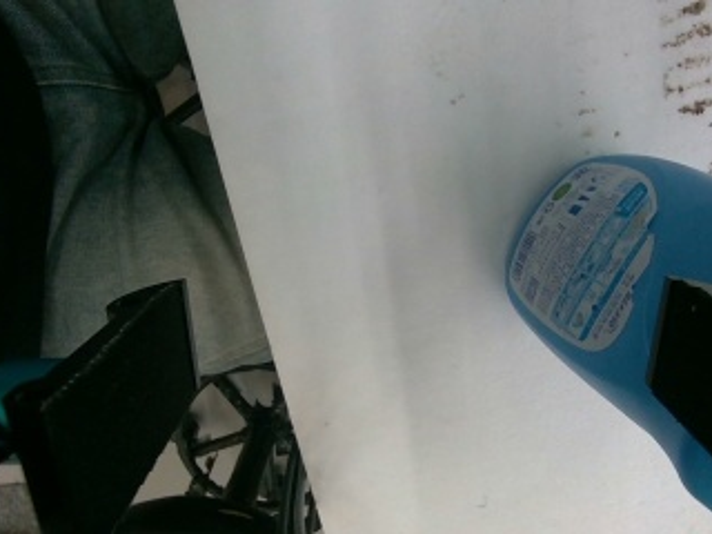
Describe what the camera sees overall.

A blue plastic container with a printed label lies on a white tabletop, with dark gripper fingers at the left and right edges of the view. Beyond the table's edge, there is faded denim clothing and some black framework below. A few brown marks are on the white surface near the top right.

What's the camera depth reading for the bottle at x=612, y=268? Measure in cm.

About 16.0 cm.

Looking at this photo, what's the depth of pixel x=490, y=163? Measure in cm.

I'd say 24.5 cm.

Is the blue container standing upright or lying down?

It is lying down on its side.

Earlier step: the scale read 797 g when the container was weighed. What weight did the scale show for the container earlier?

797 g

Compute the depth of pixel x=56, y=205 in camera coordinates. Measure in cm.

About 30.9 cm from the camera.

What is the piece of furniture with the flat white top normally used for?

Putting things on or working at

